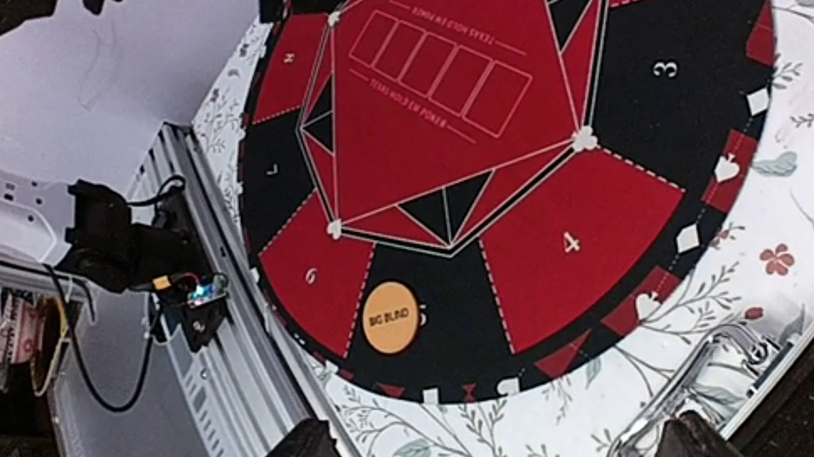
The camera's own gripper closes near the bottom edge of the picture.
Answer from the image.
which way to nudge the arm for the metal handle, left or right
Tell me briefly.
Right, that's it.
